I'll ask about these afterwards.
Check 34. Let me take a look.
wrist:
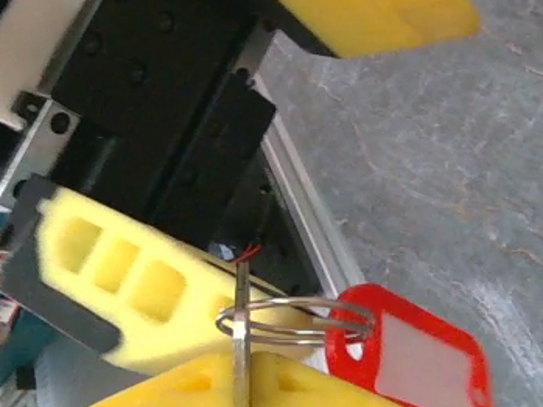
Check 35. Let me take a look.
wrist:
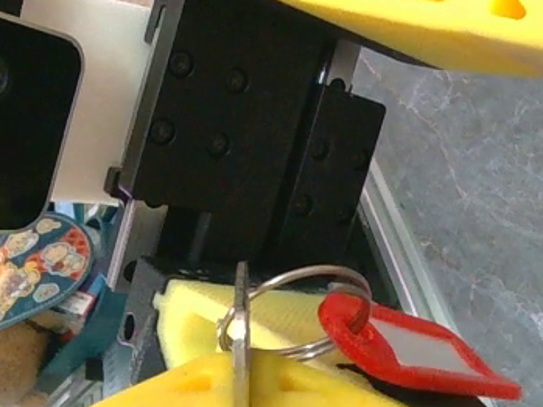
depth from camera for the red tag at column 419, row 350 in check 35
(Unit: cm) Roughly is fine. 13
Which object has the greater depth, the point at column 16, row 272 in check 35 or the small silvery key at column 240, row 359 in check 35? point at column 16, row 272 in check 35
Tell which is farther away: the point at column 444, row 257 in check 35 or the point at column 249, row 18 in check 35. point at column 444, row 257 in check 35
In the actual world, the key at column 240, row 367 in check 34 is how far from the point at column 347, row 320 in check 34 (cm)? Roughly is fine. 3
